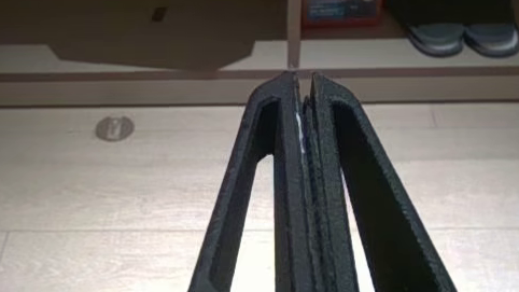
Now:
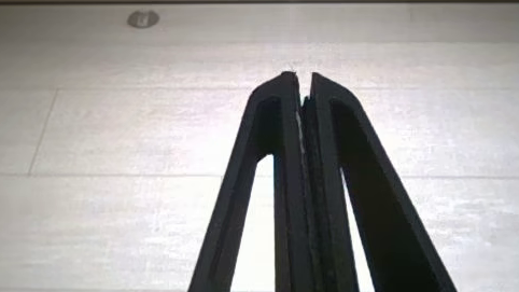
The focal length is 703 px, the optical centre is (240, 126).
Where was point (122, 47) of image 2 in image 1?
[89, 170]
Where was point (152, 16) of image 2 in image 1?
[125, 125]
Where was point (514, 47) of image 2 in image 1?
out of view
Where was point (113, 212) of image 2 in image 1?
out of view
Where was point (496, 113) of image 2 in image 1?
out of view
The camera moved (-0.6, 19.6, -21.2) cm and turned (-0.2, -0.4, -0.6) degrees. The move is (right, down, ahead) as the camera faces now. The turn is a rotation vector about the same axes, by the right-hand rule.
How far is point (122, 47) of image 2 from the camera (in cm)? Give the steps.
Same point in image 1: (89, 170)
Lens distortion: small
Without the rotation = (89, 170) rotated by (0.2, 0.4, 0.6) degrees = (94, 166)
Shift in y = 166 − 47 = 119 px
Pixels from centre = 166 − 126 = 40 px
Depth = (focal length × move down − pixels from centre × move ahead) / shift = (703 × 19.6 − 40 × (-21.2)) / 119 = (13778.8 − (-848)) / 119 = 14626.8 / 119 = 122.9 cm
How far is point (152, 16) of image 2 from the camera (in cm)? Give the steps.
Same point in image 1: (125, 125)
Lens distortion: small
Without the rotation = (125, 125) rotated by (0.2, 0.4, 0.6) degrees = (130, 121)
Shift in y = 121 − 16 = 105 px
Pixels from centre = 121 − 126 = -5 px
Depth = (focal length × move down − pixels from centre × move ahead) / shift = (703 × 19.6 − (-5) × (-21.2)) / 105 = (13778.8 − 106) / 105 = 13672.8 / 105 = 130.2 cm
